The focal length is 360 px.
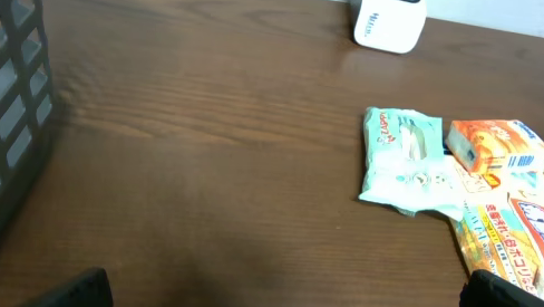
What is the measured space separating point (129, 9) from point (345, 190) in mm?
341

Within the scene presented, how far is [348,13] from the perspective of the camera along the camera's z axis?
56.3 centimetres

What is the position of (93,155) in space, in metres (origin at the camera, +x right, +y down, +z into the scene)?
(-0.137, 0.002, 0.282)

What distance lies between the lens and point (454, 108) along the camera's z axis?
427 millimetres

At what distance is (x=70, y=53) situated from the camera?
36.5 cm

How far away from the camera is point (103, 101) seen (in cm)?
32.6

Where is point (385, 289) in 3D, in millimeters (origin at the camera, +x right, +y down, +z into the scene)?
(78, 94, 245)

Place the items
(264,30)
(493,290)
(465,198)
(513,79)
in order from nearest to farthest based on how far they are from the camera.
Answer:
(493,290)
(465,198)
(264,30)
(513,79)

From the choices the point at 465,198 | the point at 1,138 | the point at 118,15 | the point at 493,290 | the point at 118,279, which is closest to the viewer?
the point at 493,290

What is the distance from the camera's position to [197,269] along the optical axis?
0.232 meters

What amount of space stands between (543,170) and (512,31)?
44.9 centimetres

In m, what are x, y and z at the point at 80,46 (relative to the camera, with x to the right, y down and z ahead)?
(-0.195, -0.109, 0.376)

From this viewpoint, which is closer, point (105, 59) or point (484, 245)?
point (484, 245)

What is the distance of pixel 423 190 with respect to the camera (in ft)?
0.948

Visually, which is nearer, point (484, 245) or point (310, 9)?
point (484, 245)

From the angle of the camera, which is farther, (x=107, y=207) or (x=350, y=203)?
(x=350, y=203)

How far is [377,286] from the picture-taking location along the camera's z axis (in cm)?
24.6

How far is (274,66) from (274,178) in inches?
6.63

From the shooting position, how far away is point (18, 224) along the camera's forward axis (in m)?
0.232

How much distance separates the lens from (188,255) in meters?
0.239

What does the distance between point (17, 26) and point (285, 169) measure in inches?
7.92

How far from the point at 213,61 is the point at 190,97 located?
6.8 cm

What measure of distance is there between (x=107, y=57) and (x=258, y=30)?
186 mm
